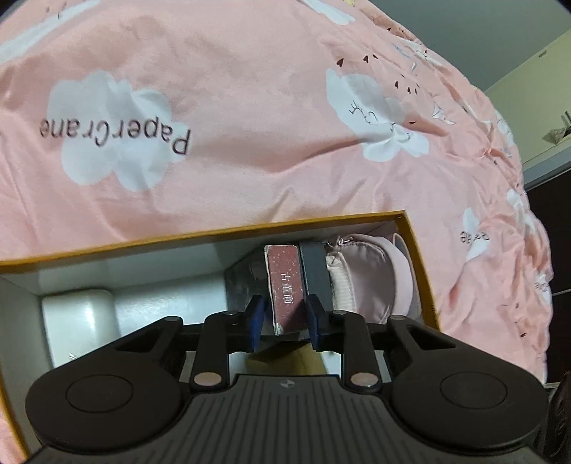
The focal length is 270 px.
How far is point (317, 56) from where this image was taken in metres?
0.290

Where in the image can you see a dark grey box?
(316, 275)

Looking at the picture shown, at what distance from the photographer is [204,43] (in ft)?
0.671

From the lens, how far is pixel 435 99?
0.531 meters

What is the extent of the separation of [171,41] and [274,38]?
0.121 metres

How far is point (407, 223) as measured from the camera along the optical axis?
0.689ft

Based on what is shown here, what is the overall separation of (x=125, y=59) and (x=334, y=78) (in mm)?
267

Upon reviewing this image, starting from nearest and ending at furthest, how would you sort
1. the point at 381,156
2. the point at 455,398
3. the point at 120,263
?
the point at 455,398 → the point at 120,263 → the point at 381,156

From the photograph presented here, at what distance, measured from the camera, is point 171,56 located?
0.194m

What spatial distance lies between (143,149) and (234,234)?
0.150m

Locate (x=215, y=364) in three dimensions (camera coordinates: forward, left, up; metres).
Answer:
(0.067, 0.020, -0.035)

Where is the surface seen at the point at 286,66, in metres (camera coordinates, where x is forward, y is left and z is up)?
(0.256, 0.001, 0.194)

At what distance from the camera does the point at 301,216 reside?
27.2 cm

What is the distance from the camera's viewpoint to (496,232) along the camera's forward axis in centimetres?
43.2

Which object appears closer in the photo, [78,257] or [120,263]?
[78,257]

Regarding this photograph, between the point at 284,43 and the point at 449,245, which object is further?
the point at 449,245

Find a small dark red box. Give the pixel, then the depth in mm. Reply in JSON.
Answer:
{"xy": [285, 285], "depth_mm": 158}

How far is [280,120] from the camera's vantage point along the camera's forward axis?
0.852 ft

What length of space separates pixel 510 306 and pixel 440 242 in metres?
0.292
